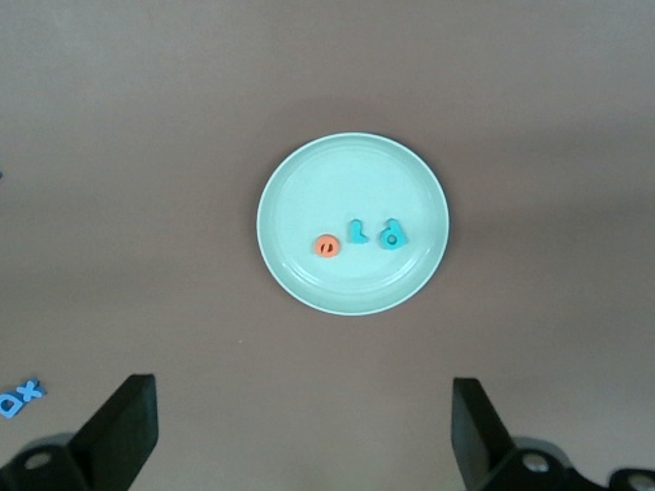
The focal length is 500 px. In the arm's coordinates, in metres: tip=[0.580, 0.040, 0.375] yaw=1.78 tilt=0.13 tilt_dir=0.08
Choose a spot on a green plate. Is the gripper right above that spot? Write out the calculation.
Green plate: pixel (339, 179)
Spot straight below the gripper: (334, 175)
Error right in the image ≈ 0.005 m
Error up in the image ≈ -0.005 m
Image right, in the arm's axes = (cos(yaw), sin(yaw)) = (cos(1.78), sin(1.78)) = (-0.208, 0.978)
Image up, in the arm's axes = (-sin(yaw), cos(yaw)) = (-0.978, -0.208)
Move = error right · image right + error up · image up = 0.005 · (-0.208, 0.978) + (-0.005) · (-0.978, -0.208) = (0.004, 0.006) m
Goal = tip + move = (0.580, 0.040) + (0.004, 0.006) = (0.584, 0.046) m
Distance to move = √(0.004² + 0.006²) = 0.007 m
Lined up (within 0.02 m)? 0.007 < 0.02, so yes
